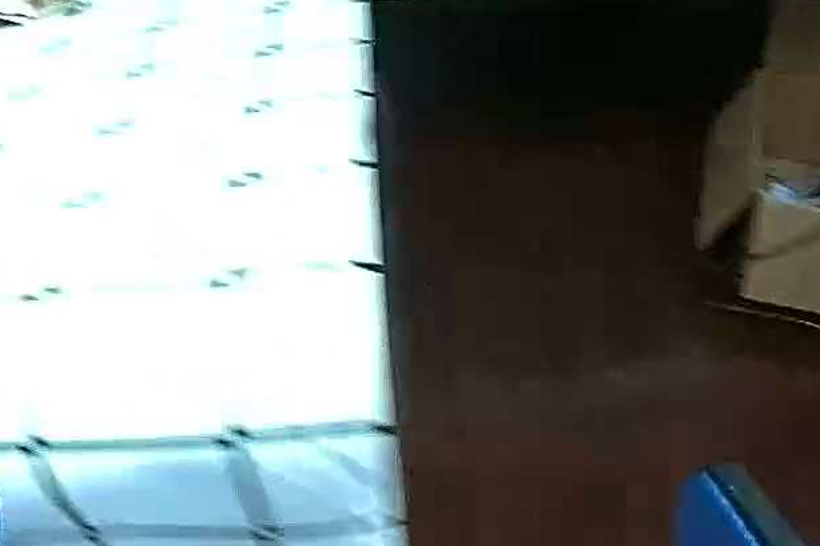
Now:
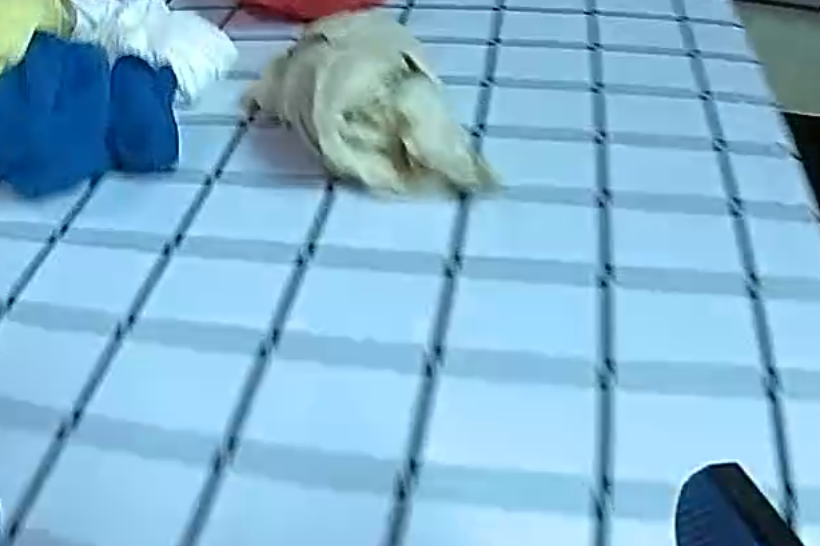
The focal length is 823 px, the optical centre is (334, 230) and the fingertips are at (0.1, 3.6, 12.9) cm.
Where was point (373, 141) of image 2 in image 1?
out of view
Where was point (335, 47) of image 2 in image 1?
out of view
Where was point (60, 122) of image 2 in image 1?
out of view
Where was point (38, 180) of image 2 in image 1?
out of view
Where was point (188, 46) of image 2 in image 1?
out of view
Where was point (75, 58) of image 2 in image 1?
out of view
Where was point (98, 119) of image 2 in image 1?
out of view
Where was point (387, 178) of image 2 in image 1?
[21, 9]
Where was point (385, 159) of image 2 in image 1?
out of view
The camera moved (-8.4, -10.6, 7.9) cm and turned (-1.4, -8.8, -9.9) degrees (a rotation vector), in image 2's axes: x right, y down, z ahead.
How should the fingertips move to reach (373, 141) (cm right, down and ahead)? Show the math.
In image 1: out of view, so can't triangulate
Estimated depth ~ 26.8 cm
Right of the camera = (x - centre x) * depth / focal length = (373 - 334) * 26.8 / 823 = 1.3 cm
Down from the camera = (y - centre y) * depth / focal length = (141 - 230) * 26.8 / 823 = -2.9 cm
Offset = (right, down, depth) - fingertips = (1.3, -2.9, 26.8) - (0.1, 3.6, 12.9) = (1.2, -6.5, 13.9) cm
Between the fingers? no
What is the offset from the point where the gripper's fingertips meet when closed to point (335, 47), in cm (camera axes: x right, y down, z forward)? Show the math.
In image 1: out of view, so can't triangulate
Estimated depth ~ 26.8 cm
Right of the camera = (x - centre x) * depth / focal length = (335 - 334) * 26.8 / 823 = 0.0 cm
Down from the camera = (y - centre y) * depth / focal length = (47 - 230) * 26.8 / 823 = -6.0 cm
Offset = (right, down, depth) - fingertips = (0.0, -6.0, 26.8) - (0.1, 3.6, 12.9) = (-0.1, -9.6, 13.9) cm
Between the fingers? no
